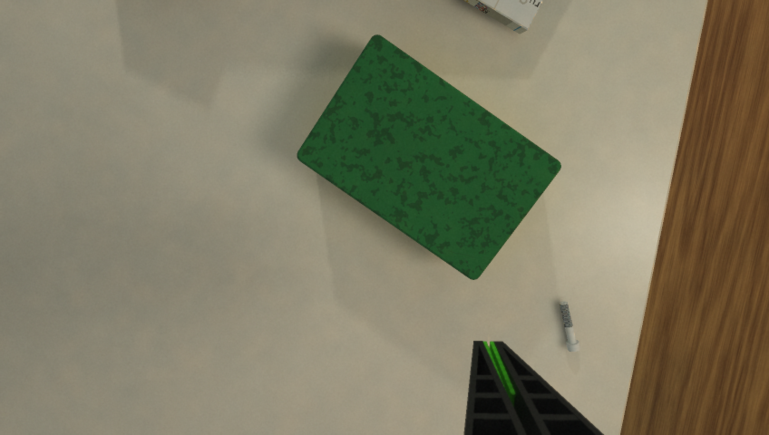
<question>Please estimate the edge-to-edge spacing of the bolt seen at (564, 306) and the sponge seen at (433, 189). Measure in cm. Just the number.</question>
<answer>4.8</answer>
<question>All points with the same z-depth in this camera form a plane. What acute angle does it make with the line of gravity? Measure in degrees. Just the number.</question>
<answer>82</answer>
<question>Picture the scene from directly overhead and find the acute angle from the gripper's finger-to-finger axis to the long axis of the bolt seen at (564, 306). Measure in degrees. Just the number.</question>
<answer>75</answer>
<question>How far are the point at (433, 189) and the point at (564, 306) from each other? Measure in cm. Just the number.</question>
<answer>9.4</answer>
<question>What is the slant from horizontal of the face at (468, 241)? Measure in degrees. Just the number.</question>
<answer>0</answer>
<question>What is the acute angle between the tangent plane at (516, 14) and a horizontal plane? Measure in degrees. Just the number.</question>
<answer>11</answer>
